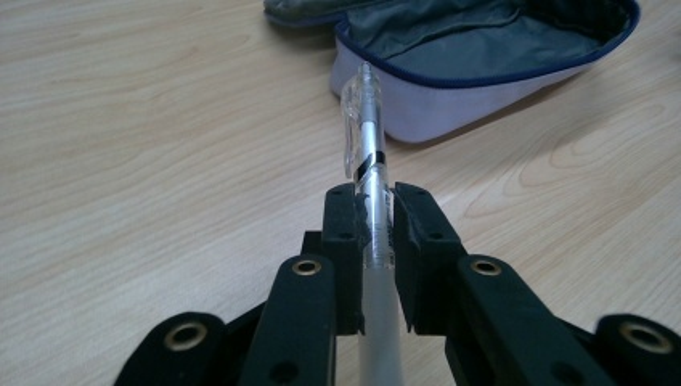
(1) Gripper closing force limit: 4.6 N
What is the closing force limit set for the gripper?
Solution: 4.6 N
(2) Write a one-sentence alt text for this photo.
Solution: A black robotic gripper holds a clear and white pen over a wood-grain table, with an open zippered pouch behind it.
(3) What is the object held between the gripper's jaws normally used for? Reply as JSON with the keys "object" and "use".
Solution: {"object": "pen", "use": "writing"}
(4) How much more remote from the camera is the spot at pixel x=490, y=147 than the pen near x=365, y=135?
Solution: 3.8 inches.
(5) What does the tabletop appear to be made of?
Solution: It appears to be made of light wood or a wood-grain laminate.
